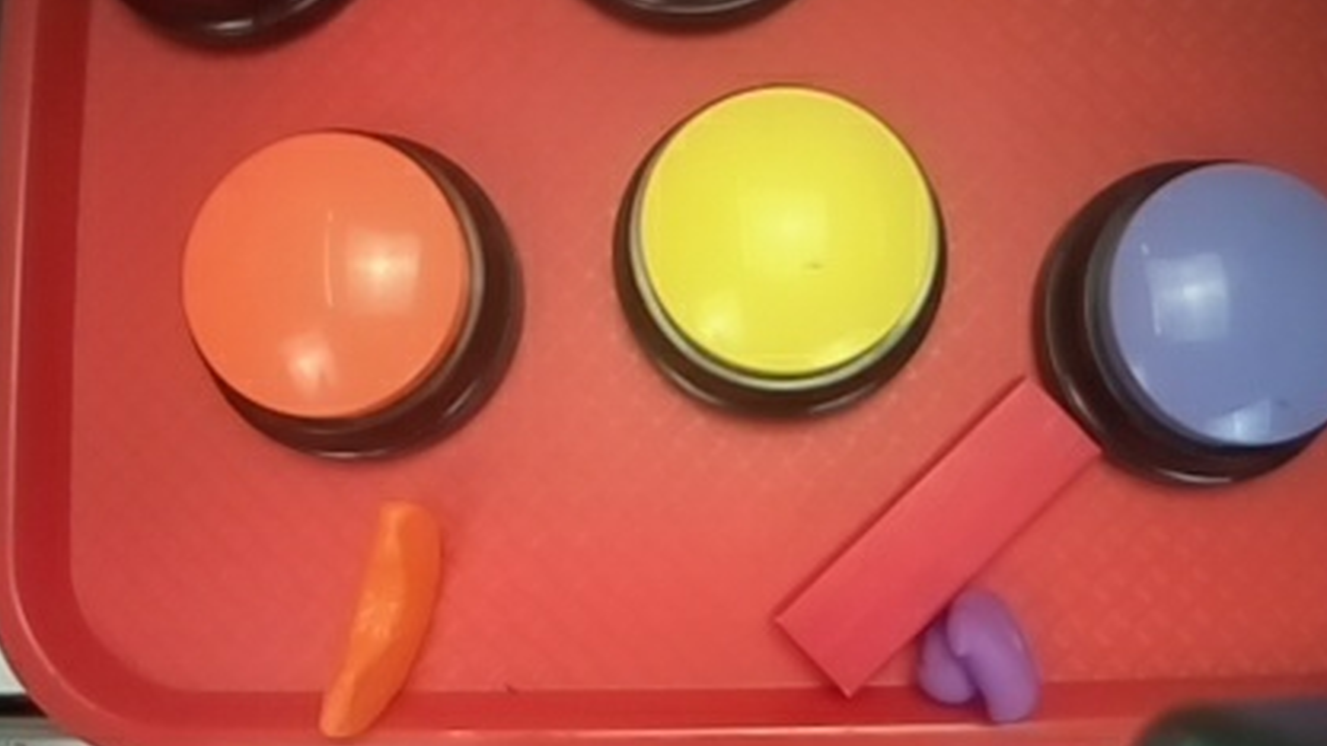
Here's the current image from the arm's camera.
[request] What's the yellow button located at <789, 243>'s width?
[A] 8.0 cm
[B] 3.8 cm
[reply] [A]
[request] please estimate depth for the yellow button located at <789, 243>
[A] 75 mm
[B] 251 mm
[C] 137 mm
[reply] [B]
